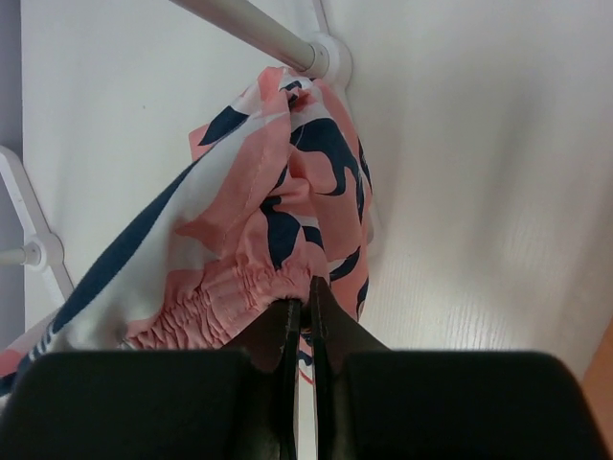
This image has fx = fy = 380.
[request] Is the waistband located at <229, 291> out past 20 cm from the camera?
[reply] No
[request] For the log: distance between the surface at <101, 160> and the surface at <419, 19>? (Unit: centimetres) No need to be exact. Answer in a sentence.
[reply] The Euclidean distance from the surface at <101, 160> to the surface at <419, 19> measures 44 cm.
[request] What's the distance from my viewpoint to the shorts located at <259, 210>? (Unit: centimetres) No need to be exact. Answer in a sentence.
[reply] The picture puts the shorts located at <259, 210> at a depth of 13 cm.
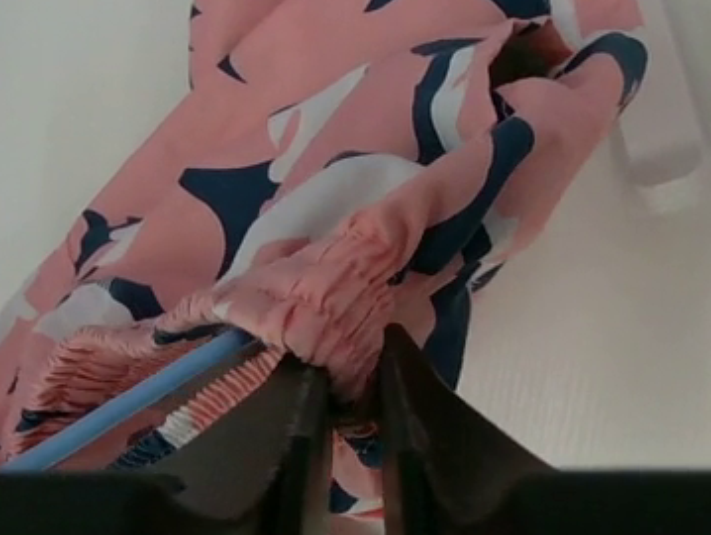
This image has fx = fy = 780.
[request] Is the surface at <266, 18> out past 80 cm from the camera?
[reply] No
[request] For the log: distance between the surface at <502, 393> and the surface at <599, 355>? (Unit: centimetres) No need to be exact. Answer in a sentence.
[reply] The Euclidean distance from the surface at <502, 393> to the surface at <599, 355> measures 5 cm.
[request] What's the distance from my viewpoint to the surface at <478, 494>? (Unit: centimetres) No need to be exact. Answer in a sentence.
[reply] The picture puts the surface at <478, 494> at a depth of 7 cm.
